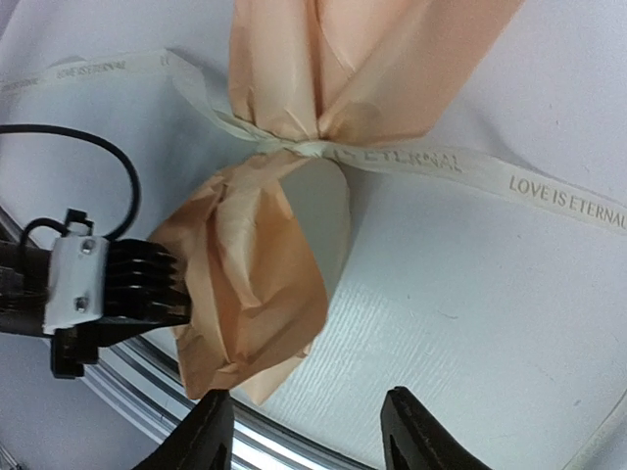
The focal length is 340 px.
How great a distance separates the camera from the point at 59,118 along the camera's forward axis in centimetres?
29.4

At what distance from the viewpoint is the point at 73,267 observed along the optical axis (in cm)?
12.6

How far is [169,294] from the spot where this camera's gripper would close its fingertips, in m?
0.08

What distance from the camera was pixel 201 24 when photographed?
246mm

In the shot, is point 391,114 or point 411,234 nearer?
point 391,114

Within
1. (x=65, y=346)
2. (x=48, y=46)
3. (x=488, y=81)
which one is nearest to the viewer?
(x=65, y=346)

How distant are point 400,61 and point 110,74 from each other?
0.28 meters

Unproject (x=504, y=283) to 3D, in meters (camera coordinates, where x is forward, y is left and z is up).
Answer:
(0.208, -0.139, -0.034)

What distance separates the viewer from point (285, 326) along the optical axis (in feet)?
0.57

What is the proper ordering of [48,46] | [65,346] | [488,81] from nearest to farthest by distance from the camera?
1. [65,346]
2. [488,81]
3. [48,46]

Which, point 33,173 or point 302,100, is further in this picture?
point 33,173

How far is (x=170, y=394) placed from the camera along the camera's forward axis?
0.27 meters

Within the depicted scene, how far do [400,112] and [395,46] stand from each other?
0.117 ft

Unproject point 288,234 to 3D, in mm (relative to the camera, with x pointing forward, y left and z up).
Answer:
(174, 9, 1)

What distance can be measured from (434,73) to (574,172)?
13.9 centimetres

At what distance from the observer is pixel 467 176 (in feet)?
0.69

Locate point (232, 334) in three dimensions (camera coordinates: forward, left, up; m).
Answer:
(0.180, 0.041, -0.055)

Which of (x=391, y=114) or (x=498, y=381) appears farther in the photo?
(x=498, y=381)

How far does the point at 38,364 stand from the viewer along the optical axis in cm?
31.5

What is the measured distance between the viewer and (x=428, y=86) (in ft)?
0.52

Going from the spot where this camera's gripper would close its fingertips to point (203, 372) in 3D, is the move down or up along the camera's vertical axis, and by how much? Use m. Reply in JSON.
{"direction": "down", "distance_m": 0.031}

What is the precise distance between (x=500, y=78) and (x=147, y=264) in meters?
0.25

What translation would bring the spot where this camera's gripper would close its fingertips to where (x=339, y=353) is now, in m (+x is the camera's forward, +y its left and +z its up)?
(0.144, -0.022, -0.036)

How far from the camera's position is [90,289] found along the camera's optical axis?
122 millimetres

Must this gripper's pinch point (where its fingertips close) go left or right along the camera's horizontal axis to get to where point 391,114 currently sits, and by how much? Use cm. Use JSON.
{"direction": "right", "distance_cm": 4.2}

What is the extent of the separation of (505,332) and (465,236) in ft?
0.26

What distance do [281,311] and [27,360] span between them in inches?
15.98
